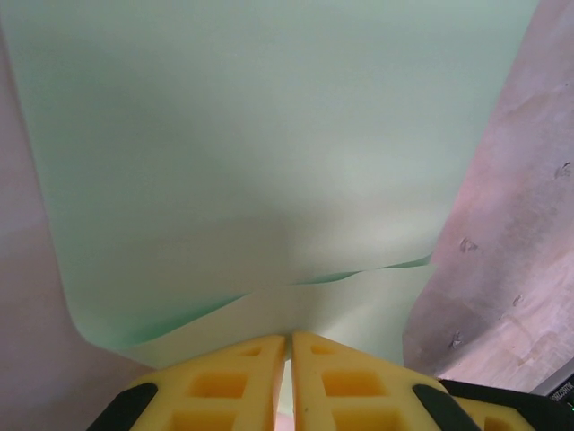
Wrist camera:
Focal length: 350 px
Of the point at (149, 130) and the point at (339, 213), the more distant from the viewpoint is the point at (339, 213).
The paper at (252, 135) is at a depth of 0.061 meters.
Measured from the camera, the point at (550, 191) is 0.137 meters away.
From the lens, the point at (475, 21) is about 0.076 meters away.
How much farther the point at (368, 179) is than the point at (52, 239) from the camera: 0.028 meters.
